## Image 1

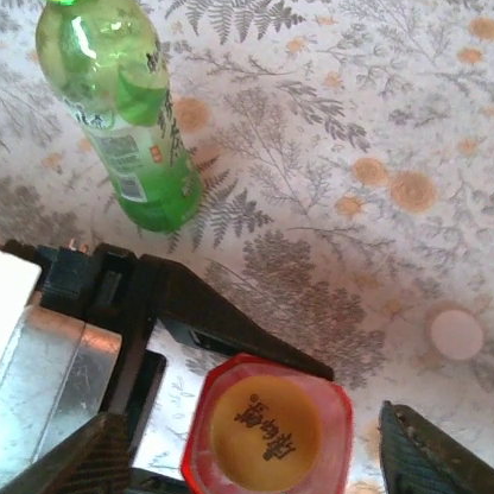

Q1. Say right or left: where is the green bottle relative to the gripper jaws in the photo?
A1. left

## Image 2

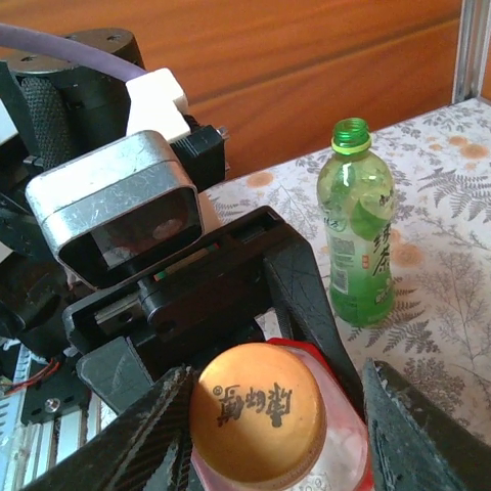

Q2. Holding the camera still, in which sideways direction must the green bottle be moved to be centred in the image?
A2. left

